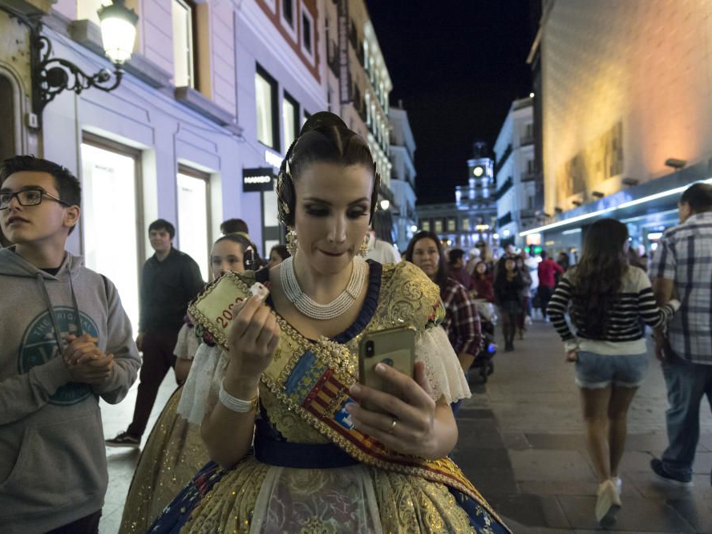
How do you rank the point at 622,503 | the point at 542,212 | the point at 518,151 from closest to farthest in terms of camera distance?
1. the point at 622,503
2. the point at 542,212
3. the point at 518,151

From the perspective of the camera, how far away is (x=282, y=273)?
1.55 meters

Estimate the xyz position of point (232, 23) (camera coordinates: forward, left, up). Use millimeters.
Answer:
(10092, 2274, 4497)

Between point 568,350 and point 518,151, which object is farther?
point 518,151

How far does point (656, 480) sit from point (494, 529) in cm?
326

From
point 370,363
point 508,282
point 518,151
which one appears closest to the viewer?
point 370,363

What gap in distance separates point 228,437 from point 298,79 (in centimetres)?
1440

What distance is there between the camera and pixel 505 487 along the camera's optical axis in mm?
3960

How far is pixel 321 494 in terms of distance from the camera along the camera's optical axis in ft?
4.26

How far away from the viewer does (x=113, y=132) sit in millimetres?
6619

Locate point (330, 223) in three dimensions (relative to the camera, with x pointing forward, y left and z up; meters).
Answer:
(1.37, 0.06, 0.11)

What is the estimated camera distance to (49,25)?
18.4ft

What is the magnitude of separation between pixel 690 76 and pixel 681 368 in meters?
10.2

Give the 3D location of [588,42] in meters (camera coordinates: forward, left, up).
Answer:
(19.72, -8.41, 8.12)

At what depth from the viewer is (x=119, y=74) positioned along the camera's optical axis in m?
5.54

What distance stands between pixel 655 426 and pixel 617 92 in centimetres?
1441

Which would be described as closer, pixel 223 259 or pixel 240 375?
pixel 240 375

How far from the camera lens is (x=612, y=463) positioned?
12.0 feet

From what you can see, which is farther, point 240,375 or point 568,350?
point 568,350

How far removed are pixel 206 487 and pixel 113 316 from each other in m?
1.11

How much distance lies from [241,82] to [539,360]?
24.6 ft

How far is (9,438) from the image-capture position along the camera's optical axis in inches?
72.5

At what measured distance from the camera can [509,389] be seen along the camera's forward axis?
692cm
